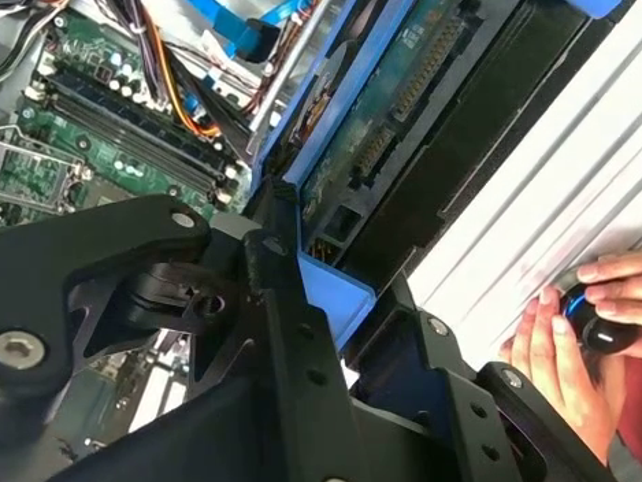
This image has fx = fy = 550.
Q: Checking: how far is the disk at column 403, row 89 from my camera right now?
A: 4.7 inches
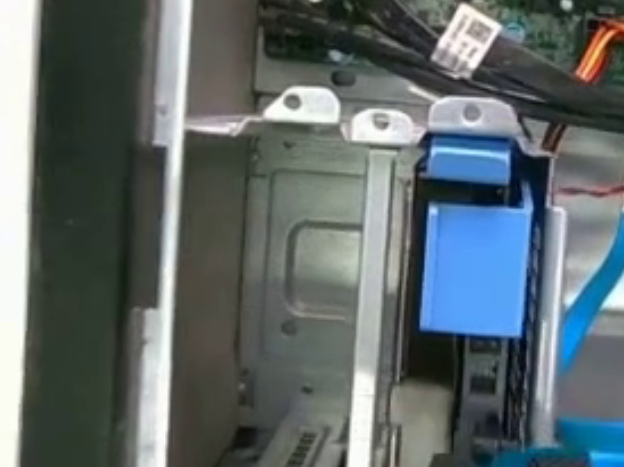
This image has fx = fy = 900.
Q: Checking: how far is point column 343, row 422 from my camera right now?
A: 13.5 inches
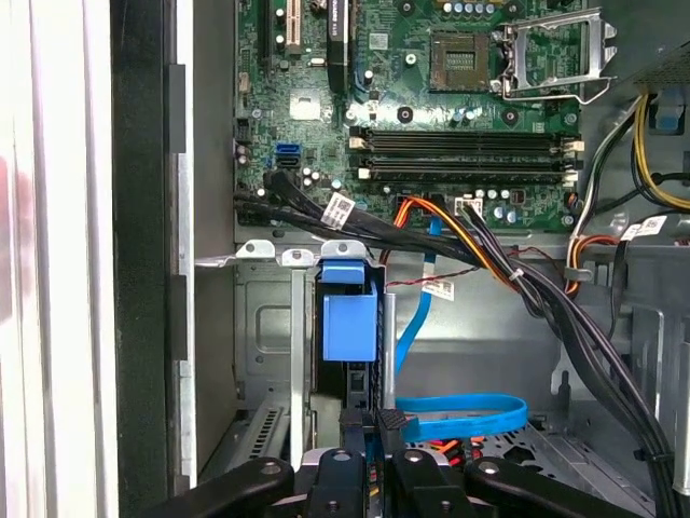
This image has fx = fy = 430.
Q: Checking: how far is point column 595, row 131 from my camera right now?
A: 12.4 inches
